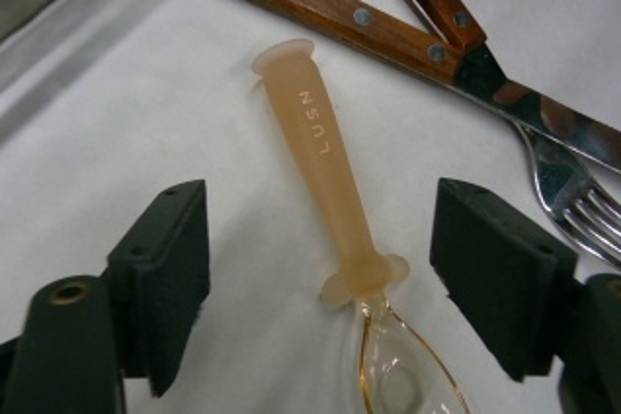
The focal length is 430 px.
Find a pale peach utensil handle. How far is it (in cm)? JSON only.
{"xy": [284, 65], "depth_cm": 13.5}
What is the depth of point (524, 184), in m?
0.149
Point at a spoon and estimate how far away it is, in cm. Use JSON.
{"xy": [405, 379], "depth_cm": 12.8}
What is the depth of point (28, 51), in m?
0.135
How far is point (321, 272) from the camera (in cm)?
13.2
